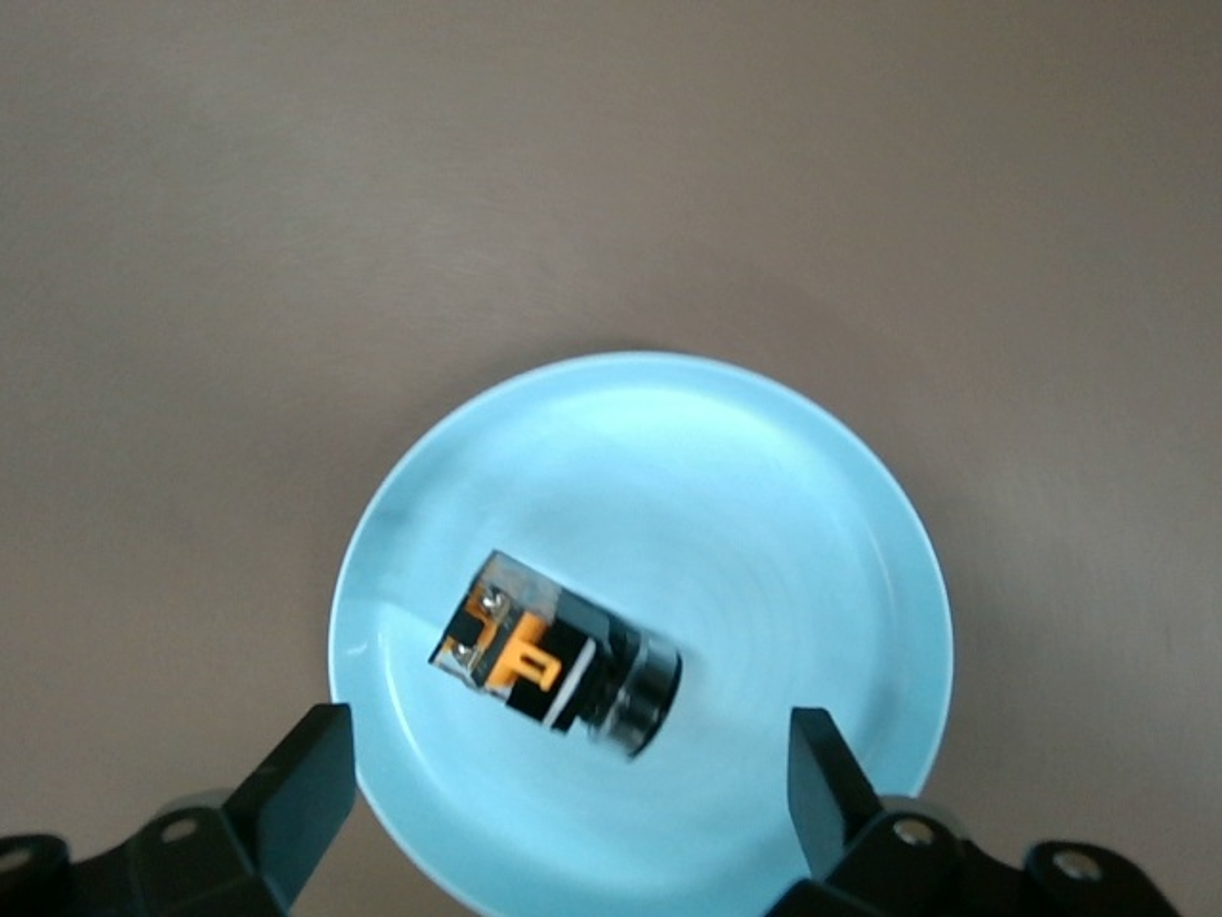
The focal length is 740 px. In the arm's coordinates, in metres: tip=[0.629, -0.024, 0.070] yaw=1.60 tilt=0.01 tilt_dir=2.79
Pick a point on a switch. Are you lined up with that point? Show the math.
Switch: pixel (556, 660)
Going straight down, the gripper lands at: (579, 682)
Gap right in the image ≈ -0.006 m
Gap up in the image ≈ 0.006 m
Image right, in the arm's axes = (cos(yaw), sin(yaw)) = (cos(1.60), sin(1.60)) = (-0.029, 1.000)
Image up, in the arm's axes = (-sin(yaw), cos(yaw)) = (-1.000, -0.029)
Move = gap right × image right + gap up × image up = -0.006 × (-0.029, 1.000) + 0.006 × (-1.000, -0.029) = (-0.006, -0.006) m
Goal = tip + move = (0.629, -0.024) + (-0.006, -0.006) = (0.623, -0.030) m
Length of the move = √((-0.006)² + (-0.006)²) = 0.008 m
Lined up (within 0.02 m)? 0.008 < 0.02, so yes
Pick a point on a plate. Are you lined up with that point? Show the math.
Plate: pixel (764, 497)
Going straight down, the gripper lands at: (579, 682)
Gap right in the image ≈ 0.057 m
Gap up in the image ≈ 0.046 m
Image right, in the arm's axes = (cos(yaw), sin(yaw)) = (cos(1.60), sin(1.60)) = (-0.029, 1.000)
Image up, in the arm's axes = (-sin(yaw), cos(yaw)) = (-1.000, -0.029)
Move = gap right × image right + gap up × image up = 0.057 × (-0.029, 1.000) + 0.046 × (-1.000, -0.029) = (-0.048, 0.056) m
Goal = tip + move = (0.629, -0.024) + (-0.048, 0.056) = (0.581, 0.032) m
Length of the move = √((-0.048)² + 0.056²) = 0.074 m
Lined up (within 0.02 m)? 0.074 ≥ 0.02, so no
